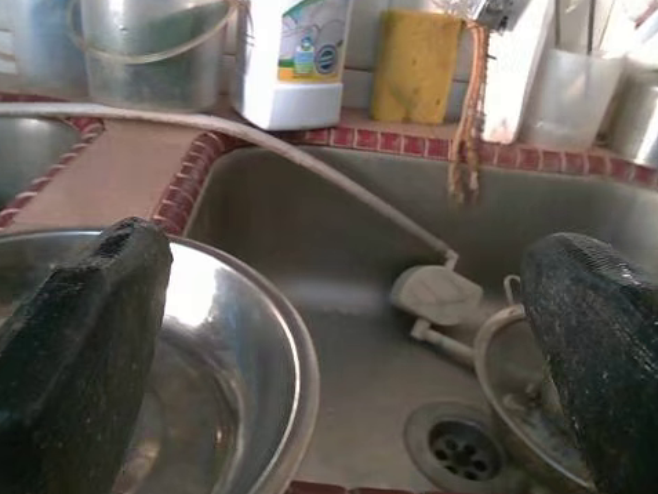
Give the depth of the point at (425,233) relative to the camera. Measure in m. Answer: That's 0.474 m.
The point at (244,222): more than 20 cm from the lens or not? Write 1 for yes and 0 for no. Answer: 1
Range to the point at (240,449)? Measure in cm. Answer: 15.6 cm from the camera.
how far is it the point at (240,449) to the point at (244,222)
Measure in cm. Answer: Around 30.3 cm, point to point.
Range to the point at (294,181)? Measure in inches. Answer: Maybe 17.5 in.
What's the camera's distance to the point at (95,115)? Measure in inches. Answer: 15.8 in or so.
